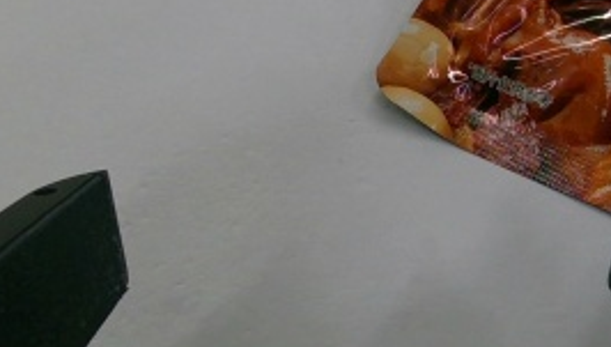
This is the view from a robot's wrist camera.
Operator: How far away from the viewer does the spot at column 474, row 288 sit?
[1] 18.6 centimeters
[2] 7.4 centimeters
[3] 4.6 centimeters
[4] 11.7 centimeters
Robot: [4]
Operator: Looking at this photo, what's the depth of the spot at column 508, row 51?
[1] 14.0 centimeters
[2] 9.6 centimeters
Robot: [1]
Operator: Depth comparison between the spot at column 109, row 230 and the spot at column 221, row 102: which is farther?
[1] the spot at column 221, row 102
[2] the spot at column 109, row 230
Robot: [1]
Operator: How far is the spot at column 17, row 44 from where the picture was taken?
[1] 4.1 centimeters
[2] 8.6 centimeters
[3] 18.0 centimeters
[4] 37.6 centimeters
Robot: [3]
Operator: Range to the spot at column 297, row 219?
[1] 13.2 centimeters
[2] 6.6 centimeters
Robot: [1]
Operator: Is the spot at column 476, row 258 at less than 6 centimeters from the camera?
[1] Yes
[2] No
Robot: [2]
